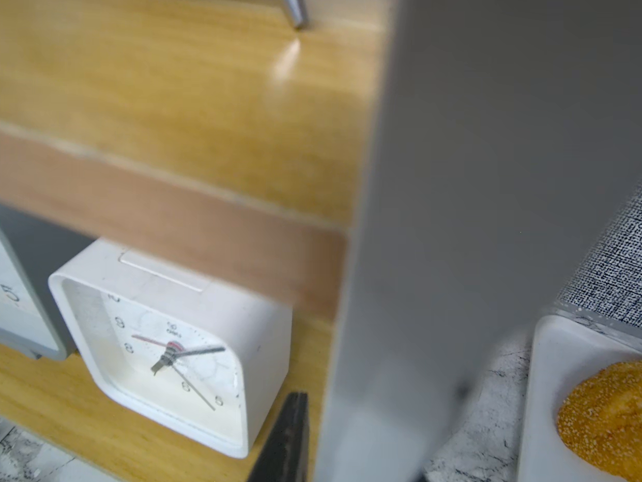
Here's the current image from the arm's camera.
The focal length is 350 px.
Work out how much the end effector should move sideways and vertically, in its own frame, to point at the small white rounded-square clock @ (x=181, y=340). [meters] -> left by 0.065 meters / down by 0.021 meters
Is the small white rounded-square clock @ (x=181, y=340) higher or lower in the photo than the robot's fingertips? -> higher
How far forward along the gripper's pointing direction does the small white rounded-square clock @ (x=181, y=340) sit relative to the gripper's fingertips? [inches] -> roughly 1.7 inches
